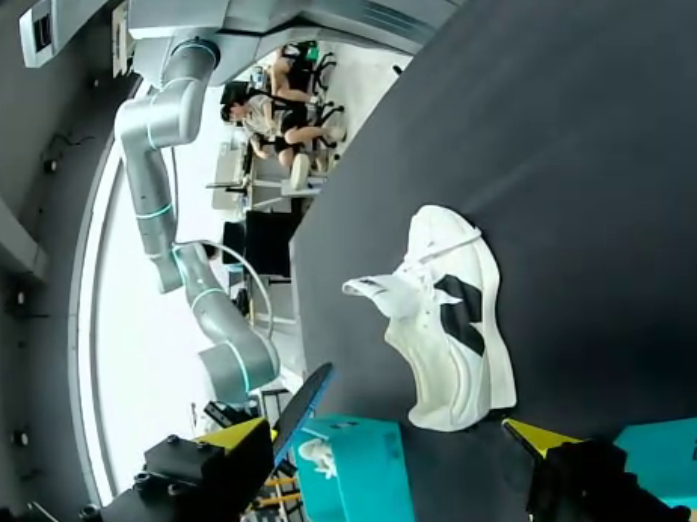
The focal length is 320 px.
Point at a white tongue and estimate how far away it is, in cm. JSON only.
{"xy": [391, 293], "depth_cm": 32.2}
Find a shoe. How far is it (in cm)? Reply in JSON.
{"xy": [438, 300], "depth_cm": 35.0}
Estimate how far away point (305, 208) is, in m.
3.49
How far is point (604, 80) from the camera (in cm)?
21.0
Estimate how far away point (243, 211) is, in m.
3.01
